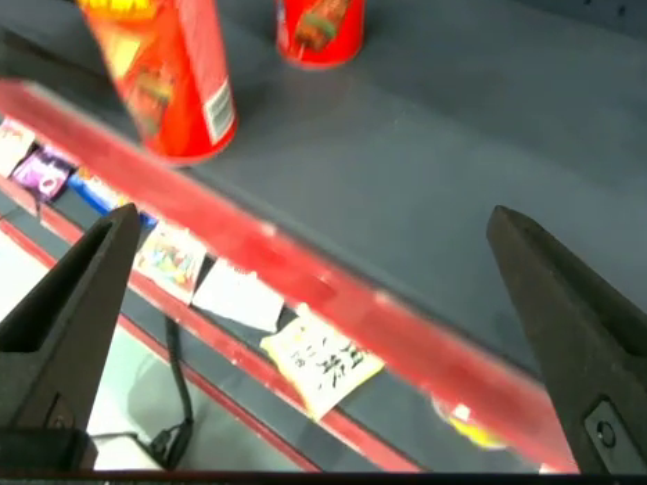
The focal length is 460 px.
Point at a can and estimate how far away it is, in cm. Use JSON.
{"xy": [154, 22], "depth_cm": 21.1}
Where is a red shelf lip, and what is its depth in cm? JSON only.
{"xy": [353, 435], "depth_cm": 59.7}
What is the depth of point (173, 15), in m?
0.214
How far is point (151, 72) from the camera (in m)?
0.233
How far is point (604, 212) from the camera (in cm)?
26.2
